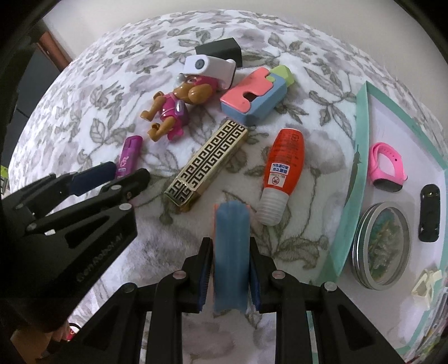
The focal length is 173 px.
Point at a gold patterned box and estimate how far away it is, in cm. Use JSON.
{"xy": [208, 165], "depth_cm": 12.4}
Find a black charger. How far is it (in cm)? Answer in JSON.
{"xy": [219, 50], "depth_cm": 14.2}
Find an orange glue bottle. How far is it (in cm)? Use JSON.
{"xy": [281, 174], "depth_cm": 11.5}
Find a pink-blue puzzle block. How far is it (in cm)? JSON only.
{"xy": [256, 92], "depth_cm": 13.3}
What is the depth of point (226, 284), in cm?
8.3
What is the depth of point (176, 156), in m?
0.144
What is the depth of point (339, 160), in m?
0.134
